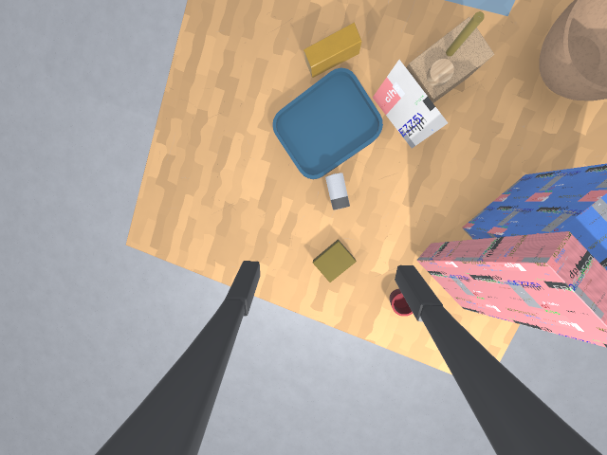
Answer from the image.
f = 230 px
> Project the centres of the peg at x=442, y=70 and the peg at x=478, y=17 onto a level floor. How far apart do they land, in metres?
0.028 meters.
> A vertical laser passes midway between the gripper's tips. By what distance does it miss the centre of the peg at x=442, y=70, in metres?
0.225 meters.
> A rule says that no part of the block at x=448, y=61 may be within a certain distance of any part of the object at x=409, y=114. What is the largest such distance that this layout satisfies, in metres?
0.009 meters.
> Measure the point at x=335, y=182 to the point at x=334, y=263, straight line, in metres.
0.119 meters.
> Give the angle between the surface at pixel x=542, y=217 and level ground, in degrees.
90 deg.
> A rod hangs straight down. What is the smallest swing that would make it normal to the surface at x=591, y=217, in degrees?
0 deg.
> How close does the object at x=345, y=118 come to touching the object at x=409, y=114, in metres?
0.007 meters.
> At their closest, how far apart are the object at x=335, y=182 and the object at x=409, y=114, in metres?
0.101 meters.
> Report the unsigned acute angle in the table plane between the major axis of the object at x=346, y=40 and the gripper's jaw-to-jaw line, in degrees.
25 deg.
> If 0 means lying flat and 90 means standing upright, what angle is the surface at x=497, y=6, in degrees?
9 deg.
